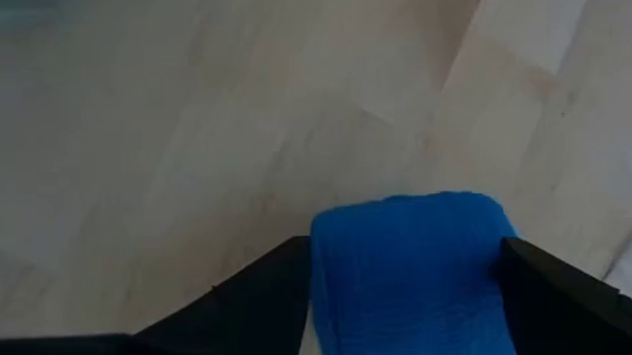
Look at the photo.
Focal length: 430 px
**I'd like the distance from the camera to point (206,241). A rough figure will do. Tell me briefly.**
146 mm or so.

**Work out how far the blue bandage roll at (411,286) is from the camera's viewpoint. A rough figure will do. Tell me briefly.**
Around 104 mm.

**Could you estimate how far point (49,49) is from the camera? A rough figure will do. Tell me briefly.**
Its depth is about 145 mm.

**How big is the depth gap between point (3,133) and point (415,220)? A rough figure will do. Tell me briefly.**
Something like 27 mm.

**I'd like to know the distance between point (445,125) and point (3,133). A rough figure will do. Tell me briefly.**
About 147 mm apart.

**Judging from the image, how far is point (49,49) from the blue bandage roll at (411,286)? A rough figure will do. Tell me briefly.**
I'd say 134 mm.

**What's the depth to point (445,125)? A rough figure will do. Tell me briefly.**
That's 162 mm.

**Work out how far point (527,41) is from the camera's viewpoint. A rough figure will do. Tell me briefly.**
It's 171 mm away.

